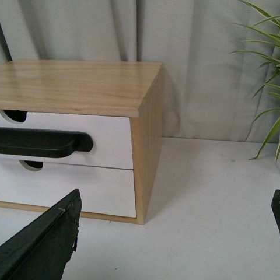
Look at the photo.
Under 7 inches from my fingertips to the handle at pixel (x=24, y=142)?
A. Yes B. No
B

